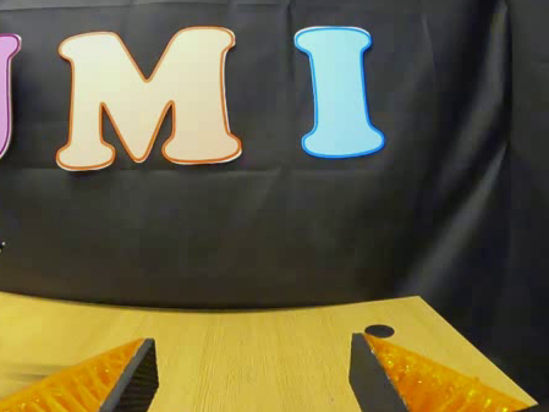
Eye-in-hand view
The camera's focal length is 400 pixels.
Q: Ranking pixel (179, 247) and pixel (313, 394) by distance from the camera, which comes out farther? Return JSON.
A: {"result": "pixel (179, 247)"}
Q: Ranking pixel (31, 368) and pixel (165, 143) by distance from the camera, which comes out farther? Return JSON.
A: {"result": "pixel (165, 143)"}
Q: Ranking pixel (375, 294) and pixel (33, 89) by distance from the camera, which comes out farther? Return JSON.
A: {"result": "pixel (375, 294)"}
Q: How far from the camera would you say pixel (265, 221) is (m)? Return JSON.
A: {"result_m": 0.748}
Q: What's the distance between pixel (33, 89) and pixel (31, 368) (m)? Return JSON.
A: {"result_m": 0.580}
